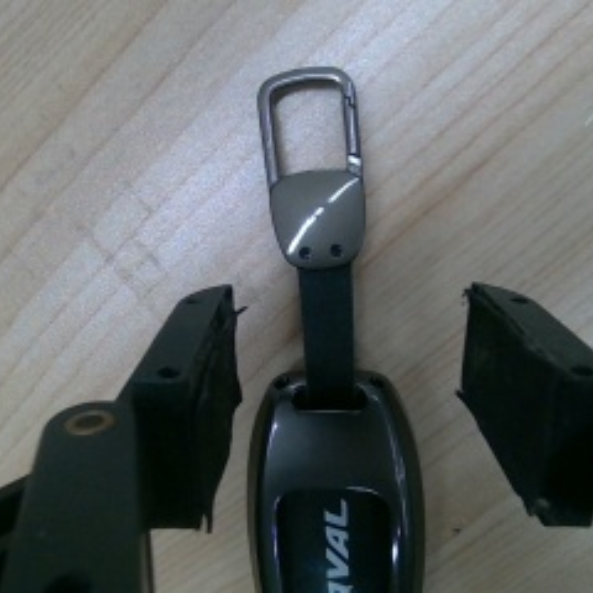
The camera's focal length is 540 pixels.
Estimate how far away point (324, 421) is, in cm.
10.2
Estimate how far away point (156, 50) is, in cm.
12.0
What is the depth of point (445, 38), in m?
0.113
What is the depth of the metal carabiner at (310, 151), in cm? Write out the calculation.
Physical span ≈ 4.3 cm
Opposite edges: (303, 71), (322, 267)
Span in the image = √((322 - 303)² + (267 - 71)²) = 197 px
Depth = focal length × physical span / span in the image = 540 × 4.3 / 197 = 11.8 cm
